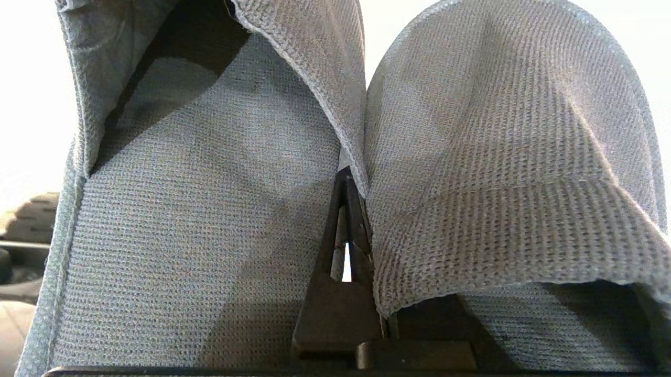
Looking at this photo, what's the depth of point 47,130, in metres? Roughly 0.435 metres.
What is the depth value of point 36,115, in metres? Around 0.429 metres.
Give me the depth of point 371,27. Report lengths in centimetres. Looks like 38.8 centimetres.
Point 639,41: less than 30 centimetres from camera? No.
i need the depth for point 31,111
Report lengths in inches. Around 16.8 inches.
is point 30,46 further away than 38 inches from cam No.
